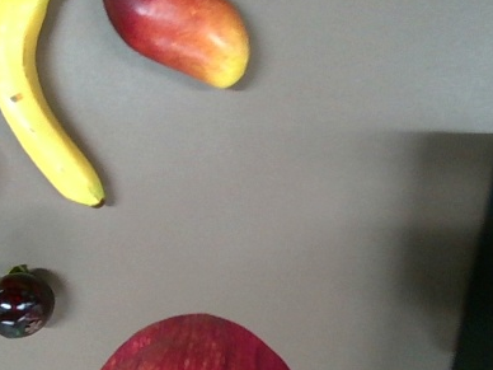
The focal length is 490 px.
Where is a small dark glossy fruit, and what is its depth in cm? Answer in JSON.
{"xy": [20, 300], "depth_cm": 43.6}
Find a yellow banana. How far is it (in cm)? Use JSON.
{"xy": [18, 13], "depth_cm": 37.5}
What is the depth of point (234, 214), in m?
0.438
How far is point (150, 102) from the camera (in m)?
0.416
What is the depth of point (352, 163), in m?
0.416
